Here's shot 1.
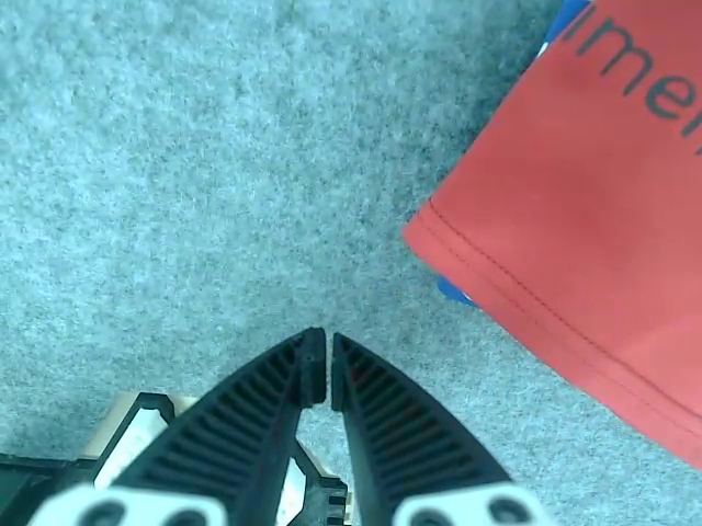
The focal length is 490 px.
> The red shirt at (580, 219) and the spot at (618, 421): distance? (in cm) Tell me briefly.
Best guess: 16 centimeters.
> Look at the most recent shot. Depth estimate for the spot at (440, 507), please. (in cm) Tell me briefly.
7 centimeters, roughly.
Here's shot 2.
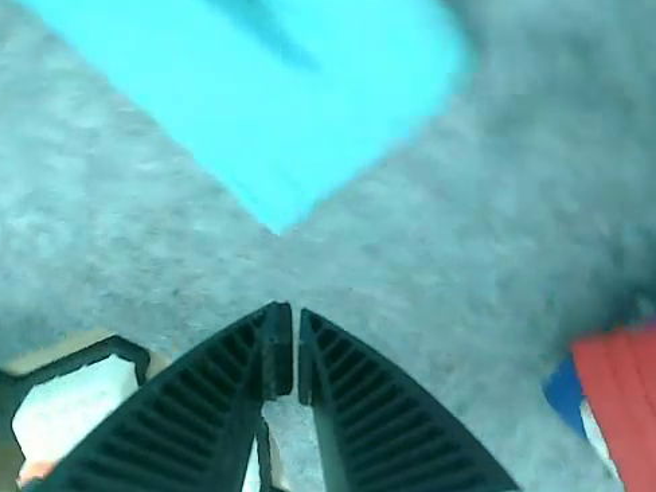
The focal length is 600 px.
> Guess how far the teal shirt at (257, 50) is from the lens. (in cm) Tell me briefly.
It's 17 centimeters away.
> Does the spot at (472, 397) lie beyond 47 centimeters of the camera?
no
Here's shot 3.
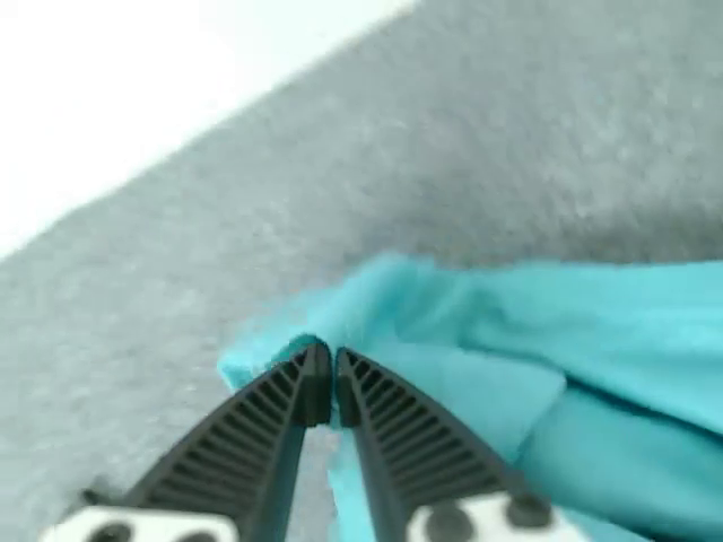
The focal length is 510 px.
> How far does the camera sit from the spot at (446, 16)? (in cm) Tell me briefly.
38 centimeters from the camera.
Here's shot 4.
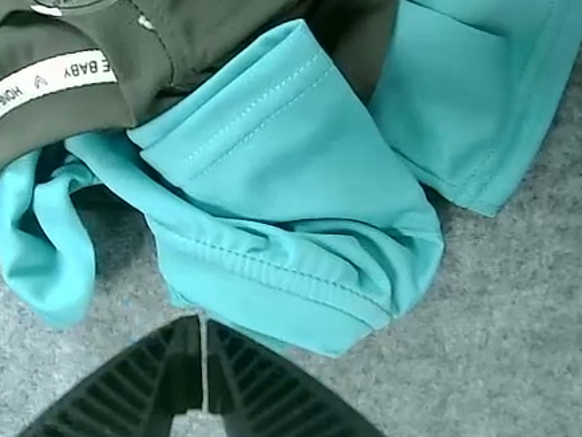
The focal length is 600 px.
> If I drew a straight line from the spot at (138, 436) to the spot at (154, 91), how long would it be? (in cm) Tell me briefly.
Close to 12 centimeters.
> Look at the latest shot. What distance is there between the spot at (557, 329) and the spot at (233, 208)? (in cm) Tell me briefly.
approx 14 centimeters
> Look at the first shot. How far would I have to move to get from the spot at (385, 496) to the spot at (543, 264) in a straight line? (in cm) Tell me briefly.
About 10 centimeters.
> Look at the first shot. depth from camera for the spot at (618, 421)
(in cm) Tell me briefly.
Roughly 26 centimeters.
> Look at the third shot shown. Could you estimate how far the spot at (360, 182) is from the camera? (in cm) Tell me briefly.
36 centimeters, roughly.
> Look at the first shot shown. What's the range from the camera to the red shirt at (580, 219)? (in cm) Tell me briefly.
About 15 centimeters from the camera.
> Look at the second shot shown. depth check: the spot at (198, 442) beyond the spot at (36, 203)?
no
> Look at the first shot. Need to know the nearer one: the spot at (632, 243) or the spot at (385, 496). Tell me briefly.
Looks like the spot at (385, 496).
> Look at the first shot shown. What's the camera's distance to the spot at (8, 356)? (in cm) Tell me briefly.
Its depth is about 25 centimeters.
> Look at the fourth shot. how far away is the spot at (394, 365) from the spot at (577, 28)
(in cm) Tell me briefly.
Around 15 centimeters.
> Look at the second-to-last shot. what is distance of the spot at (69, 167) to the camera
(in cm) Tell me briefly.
Maybe 37 centimeters.
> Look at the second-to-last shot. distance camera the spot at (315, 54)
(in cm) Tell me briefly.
It's 39 centimeters away.
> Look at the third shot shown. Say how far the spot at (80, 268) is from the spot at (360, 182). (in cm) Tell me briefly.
Roughly 22 centimeters in a straight line.
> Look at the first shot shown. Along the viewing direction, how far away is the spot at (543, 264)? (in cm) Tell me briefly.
Approximately 16 centimeters.
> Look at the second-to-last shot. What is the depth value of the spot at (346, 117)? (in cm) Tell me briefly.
Approximately 37 centimeters.
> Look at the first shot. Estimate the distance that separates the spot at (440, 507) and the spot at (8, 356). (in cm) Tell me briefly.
Just about 25 centimeters.
